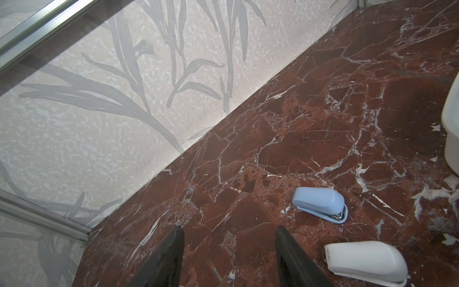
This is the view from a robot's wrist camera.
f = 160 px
Does the closed blue stapler seen at (x=320, y=205) appear on the right-hand side relative to the gripper? Yes or no? yes
Does the closed white stapler seen at (x=365, y=261) appear on the right-hand side relative to the gripper? Yes or no? yes
What is the vertical displacement of the closed white stapler seen at (x=365, y=261) from the gripper axis in the end effector's frame? down 2.6 in
